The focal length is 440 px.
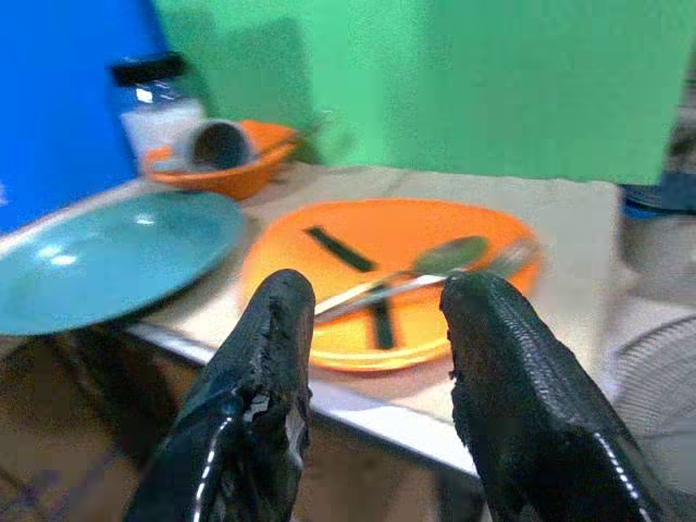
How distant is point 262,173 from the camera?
48.8 cm

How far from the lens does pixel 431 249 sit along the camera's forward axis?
35.2cm

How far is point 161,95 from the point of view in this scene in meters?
0.568

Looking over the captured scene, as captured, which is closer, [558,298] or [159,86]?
[558,298]

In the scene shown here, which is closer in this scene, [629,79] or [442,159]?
[629,79]

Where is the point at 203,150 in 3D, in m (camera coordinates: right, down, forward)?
(-0.164, -0.122, 0.501)

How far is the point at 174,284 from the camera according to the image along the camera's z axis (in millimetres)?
326

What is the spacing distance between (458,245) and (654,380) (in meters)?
0.453

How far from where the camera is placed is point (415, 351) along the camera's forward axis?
262 millimetres

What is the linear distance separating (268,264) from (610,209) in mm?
305

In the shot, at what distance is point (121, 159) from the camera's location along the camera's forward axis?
62.9 centimetres

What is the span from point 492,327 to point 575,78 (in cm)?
40.8

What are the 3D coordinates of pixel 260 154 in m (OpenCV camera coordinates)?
(-0.106, -0.124, 0.533)

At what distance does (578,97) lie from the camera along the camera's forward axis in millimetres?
404

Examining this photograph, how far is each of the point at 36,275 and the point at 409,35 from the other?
0.427 m

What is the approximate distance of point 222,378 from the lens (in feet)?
0.212

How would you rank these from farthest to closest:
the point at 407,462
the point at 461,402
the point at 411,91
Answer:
1. the point at 411,91
2. the point at 407,462
3. the point at 461,402

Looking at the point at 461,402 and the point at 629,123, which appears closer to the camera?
the point at 461,402

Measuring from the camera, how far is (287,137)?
21.87 inches

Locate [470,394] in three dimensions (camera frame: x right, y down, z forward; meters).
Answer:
(0.023, 0.026, 0.085)

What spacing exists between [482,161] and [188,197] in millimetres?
317

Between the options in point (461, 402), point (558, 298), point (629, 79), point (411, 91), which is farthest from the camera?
point (411, 91)
